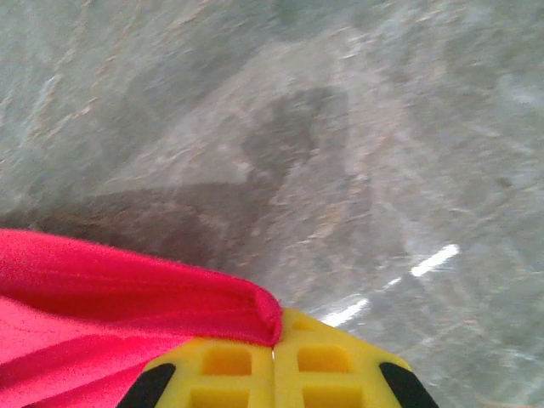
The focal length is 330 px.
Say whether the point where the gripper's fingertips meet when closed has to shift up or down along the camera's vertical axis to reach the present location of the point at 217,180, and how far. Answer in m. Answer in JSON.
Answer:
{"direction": "up", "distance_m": 0.044}

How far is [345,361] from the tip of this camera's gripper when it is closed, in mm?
28

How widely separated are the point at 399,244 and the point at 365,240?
0.52 inches

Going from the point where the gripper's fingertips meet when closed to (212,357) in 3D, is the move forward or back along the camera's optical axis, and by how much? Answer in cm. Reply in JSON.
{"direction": "back", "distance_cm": 2.3}

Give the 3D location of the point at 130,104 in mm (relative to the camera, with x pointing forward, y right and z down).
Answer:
(131, -58, -38)

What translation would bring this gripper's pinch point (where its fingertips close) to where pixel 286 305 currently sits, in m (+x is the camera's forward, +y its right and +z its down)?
(0.052, 0.004, 0.010)

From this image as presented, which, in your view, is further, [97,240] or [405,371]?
[97,240]

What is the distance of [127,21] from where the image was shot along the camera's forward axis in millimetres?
124

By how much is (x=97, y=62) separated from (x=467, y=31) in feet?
0.45

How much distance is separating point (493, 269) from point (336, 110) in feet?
0.29

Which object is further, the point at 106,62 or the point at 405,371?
the point at 106,62

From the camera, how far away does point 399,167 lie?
0.416 ft

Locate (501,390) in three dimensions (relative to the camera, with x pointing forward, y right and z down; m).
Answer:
(0.145, 0.099, 0.083)

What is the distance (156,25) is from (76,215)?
86 millimetres

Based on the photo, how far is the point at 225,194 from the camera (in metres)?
0.14

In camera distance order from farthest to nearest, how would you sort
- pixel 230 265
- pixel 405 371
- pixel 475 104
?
pixel 230 265
pixel 475 104
pixel 405 371

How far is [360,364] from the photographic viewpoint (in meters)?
0.06

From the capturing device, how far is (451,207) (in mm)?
128

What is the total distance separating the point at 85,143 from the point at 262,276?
0.09 m

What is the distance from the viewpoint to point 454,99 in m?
0.12

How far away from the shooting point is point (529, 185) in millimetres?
124

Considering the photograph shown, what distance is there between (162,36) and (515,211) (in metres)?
0.15

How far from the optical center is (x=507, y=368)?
0.466ft

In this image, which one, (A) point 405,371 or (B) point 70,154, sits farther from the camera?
(B) point 70,154

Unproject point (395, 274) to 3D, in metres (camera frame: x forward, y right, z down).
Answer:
(0.137, 0.050, 0.030)

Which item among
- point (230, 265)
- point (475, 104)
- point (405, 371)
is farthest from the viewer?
point (230, 265)

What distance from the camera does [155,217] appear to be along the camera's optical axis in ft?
0.46
